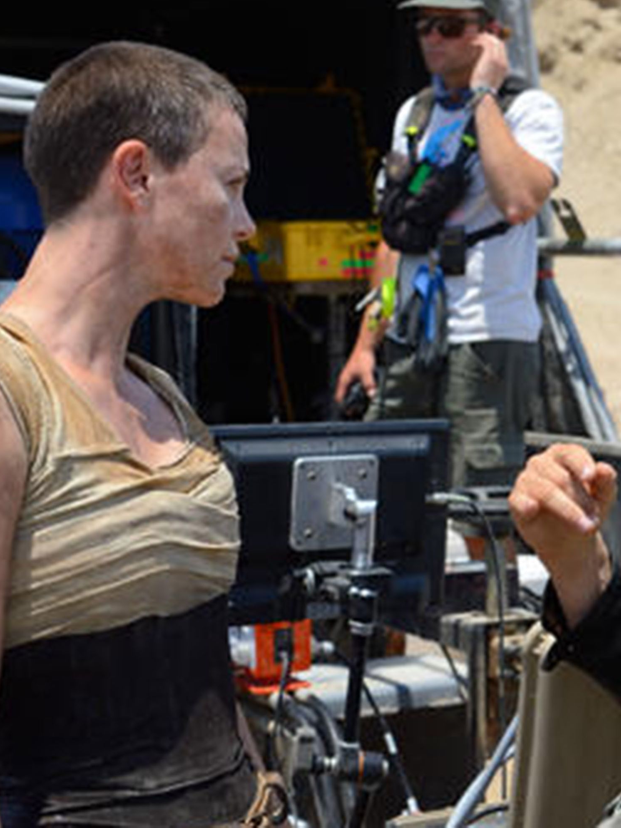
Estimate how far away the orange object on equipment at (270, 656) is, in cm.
460.5
